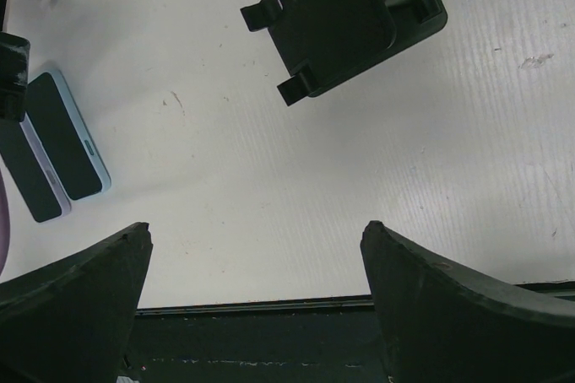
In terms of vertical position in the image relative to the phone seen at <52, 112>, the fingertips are further down.
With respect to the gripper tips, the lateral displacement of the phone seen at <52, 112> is 24.1 centimeters to the left.
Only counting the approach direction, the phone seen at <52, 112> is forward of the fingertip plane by 25.0 centimeters.
